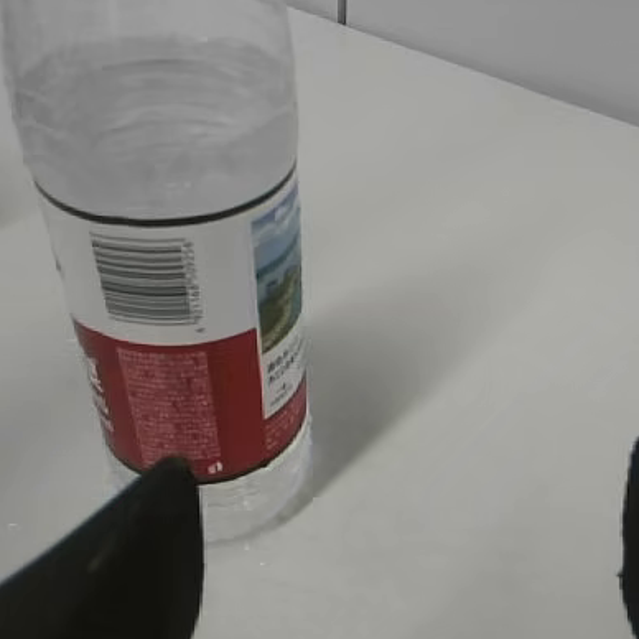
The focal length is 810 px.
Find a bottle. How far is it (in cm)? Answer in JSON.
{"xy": [149, 78], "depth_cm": 17.0}
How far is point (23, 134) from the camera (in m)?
0.18
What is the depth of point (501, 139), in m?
0.50
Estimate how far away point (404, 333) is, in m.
0.35
